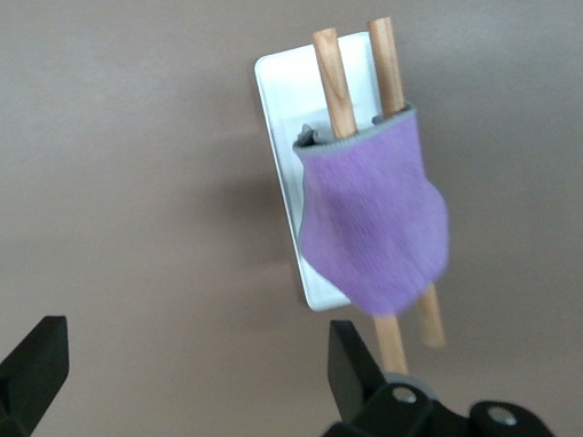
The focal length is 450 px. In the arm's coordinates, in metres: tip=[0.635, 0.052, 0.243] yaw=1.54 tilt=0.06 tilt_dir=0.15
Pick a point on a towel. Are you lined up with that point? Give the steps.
Towel: at (373, 230)
Spot straight below the gripper: (214, 206)
Error right in the image ≈ 0.105 m
Error up in the image ≈ 0.009 m (as if seen from straight overhead; perspective puts the point's pixel below the landing spot)
Image right, in the arm's axes = (cos(yaw), sin(yaw)) = (cos(1.54), sin(1.54)) = (0.031, 1.000)
Image up, in the arm's axes = (-sin(yaw), cos(yaw)) = (-1.000, 0.031)
Move = error right × image right + error up × image up = 0.105 × (0.031, 1.000) + 0.009 × (-1.000, 0.031) = (-0.006, 0.105) m
Target = tip + move = (0.635, 0.052) + (-0.006, 0.105) = (0.629, 0.157) m
Distance to move = √((-0.006)² + 0.105²) = 0.105 m
Lined up (within 0.02 m)? 0.105 ≥ 0.02, so no
